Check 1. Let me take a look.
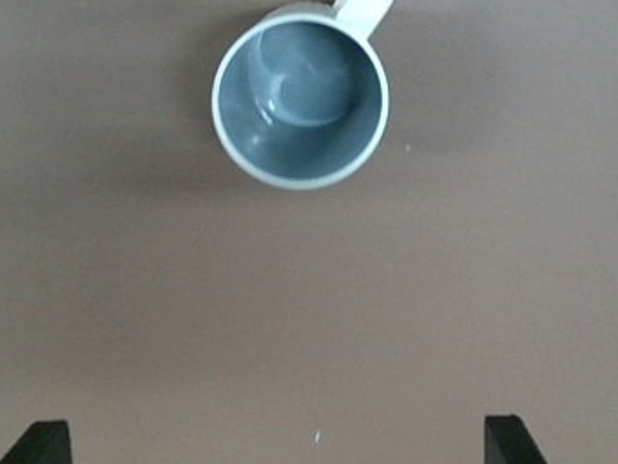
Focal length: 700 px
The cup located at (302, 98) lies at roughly 40.9 cm from the camera.
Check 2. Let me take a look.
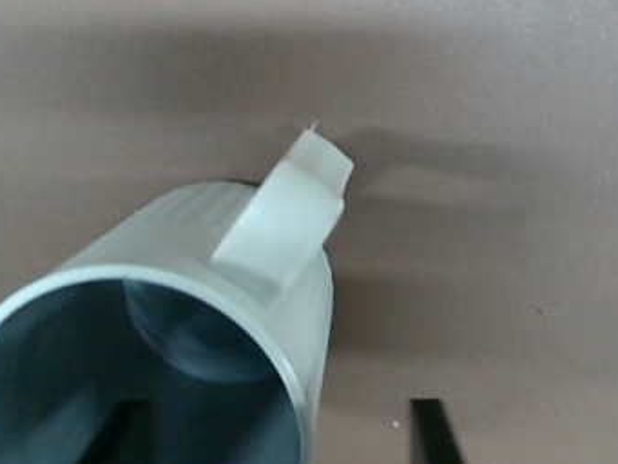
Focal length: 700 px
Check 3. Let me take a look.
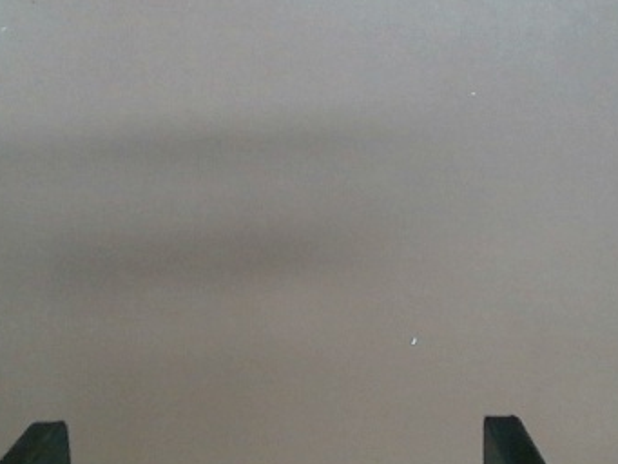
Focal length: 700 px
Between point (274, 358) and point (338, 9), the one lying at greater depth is point (274, 358).
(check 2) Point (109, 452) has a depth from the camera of 13.7 cm.
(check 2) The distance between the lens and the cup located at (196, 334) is 25.1 cm.
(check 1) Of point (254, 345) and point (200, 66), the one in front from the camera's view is point (200, 66).
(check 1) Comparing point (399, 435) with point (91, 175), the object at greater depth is point (399, 435).
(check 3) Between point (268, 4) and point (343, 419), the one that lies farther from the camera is point (343, 419).
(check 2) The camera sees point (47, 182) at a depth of 24.9 cm.
